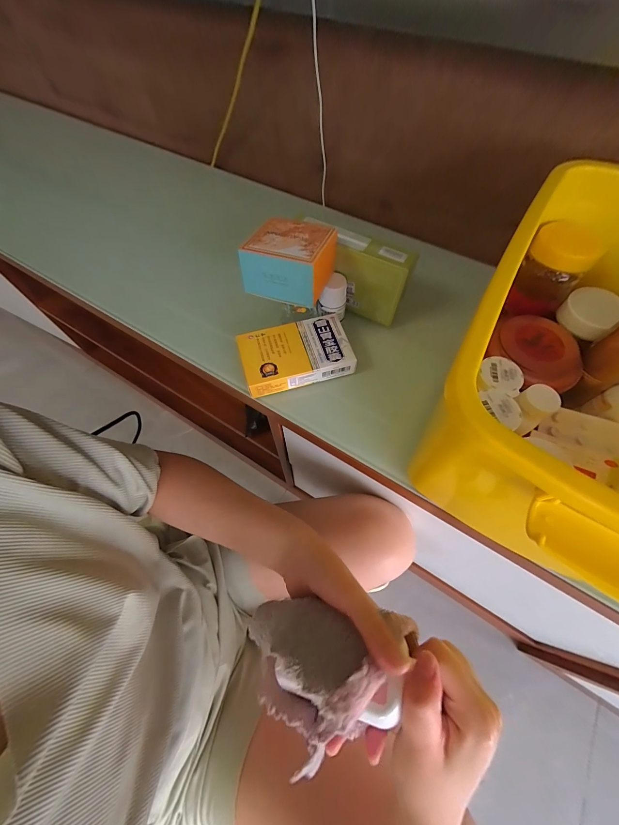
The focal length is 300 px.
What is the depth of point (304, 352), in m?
0.36
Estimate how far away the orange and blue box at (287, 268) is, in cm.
34.0
